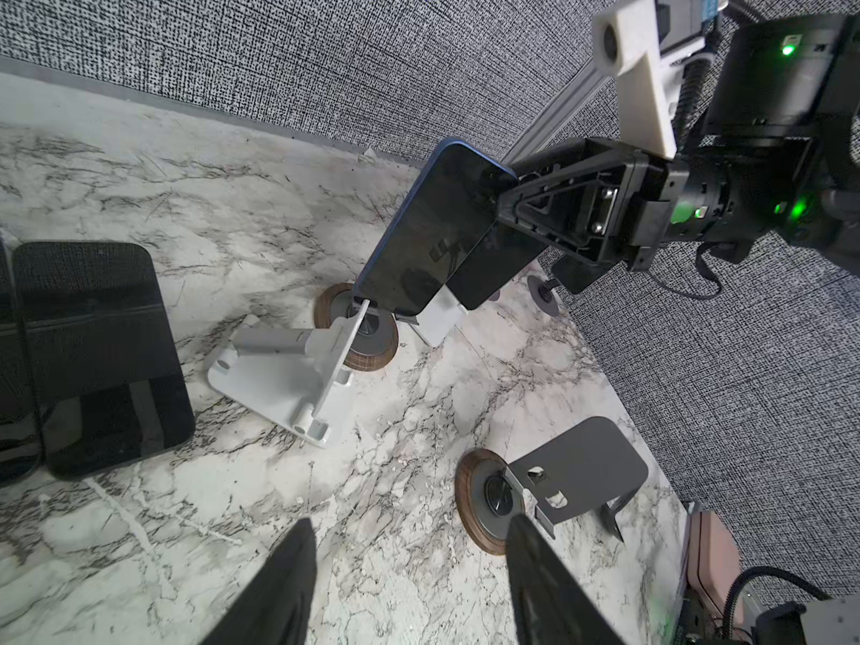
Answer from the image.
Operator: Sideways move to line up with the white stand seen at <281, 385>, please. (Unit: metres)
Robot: left: 0.099
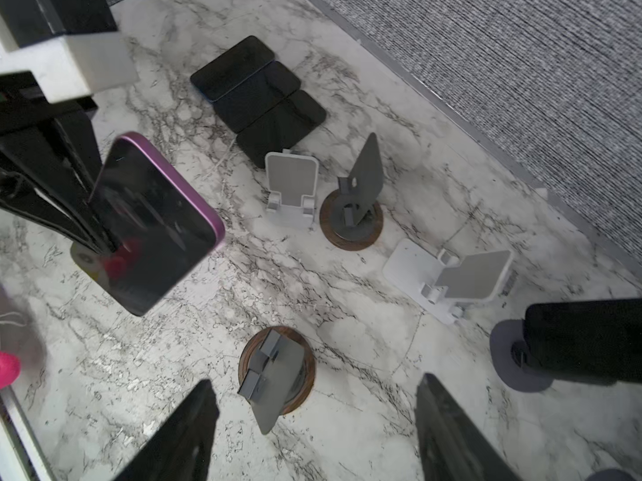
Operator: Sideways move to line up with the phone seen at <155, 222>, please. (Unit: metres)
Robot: left: 0.082
